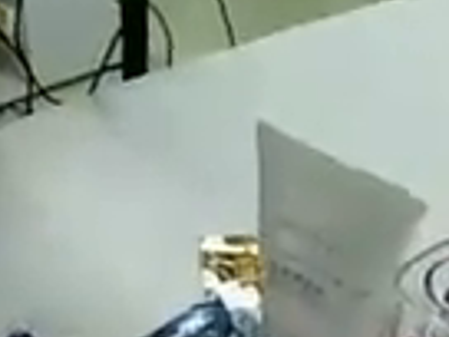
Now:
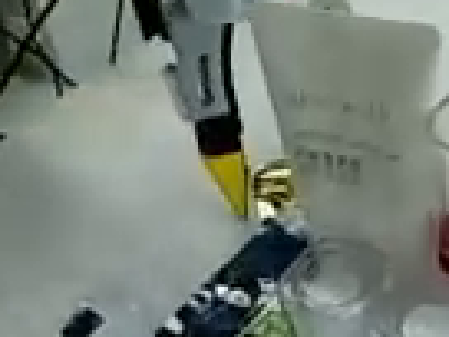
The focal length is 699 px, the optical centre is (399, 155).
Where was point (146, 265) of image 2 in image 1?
[89, 305]
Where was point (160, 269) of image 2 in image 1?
[101, 312]
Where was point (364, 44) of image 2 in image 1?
[358, 195]
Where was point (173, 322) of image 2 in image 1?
out of view
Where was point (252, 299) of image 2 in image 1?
out of view
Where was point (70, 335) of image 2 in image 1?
out of view
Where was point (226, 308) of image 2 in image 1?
out of view
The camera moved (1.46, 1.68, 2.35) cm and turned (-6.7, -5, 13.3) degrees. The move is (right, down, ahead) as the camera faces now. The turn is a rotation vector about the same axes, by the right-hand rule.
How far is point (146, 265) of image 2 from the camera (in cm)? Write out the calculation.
Same point in image 1: (89, 305)
Lens distortion: too large to triangulate
Depth ≈ 37.5 cm
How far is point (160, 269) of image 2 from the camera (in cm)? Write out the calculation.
Same point in image 1: (101, 312)
Lens distortion: too large to triangulate
Depth ≈ 37.2 cm
